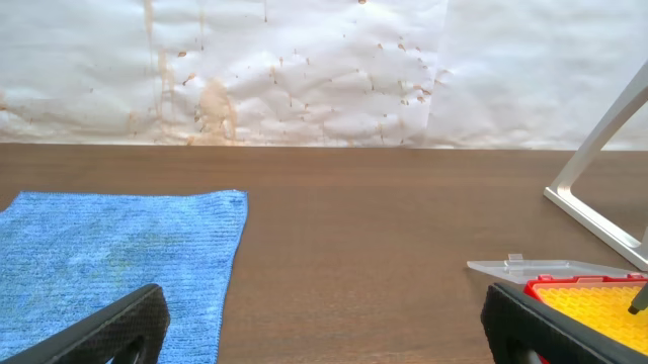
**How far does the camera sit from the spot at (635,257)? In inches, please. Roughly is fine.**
About 15 in

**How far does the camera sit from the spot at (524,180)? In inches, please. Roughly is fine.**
About 21 in

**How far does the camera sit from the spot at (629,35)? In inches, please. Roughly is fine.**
About 23 in

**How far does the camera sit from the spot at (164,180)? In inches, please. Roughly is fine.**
About 19 in

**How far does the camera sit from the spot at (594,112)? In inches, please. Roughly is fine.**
About 25 in

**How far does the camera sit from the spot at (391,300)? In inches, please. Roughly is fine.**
About 12 in

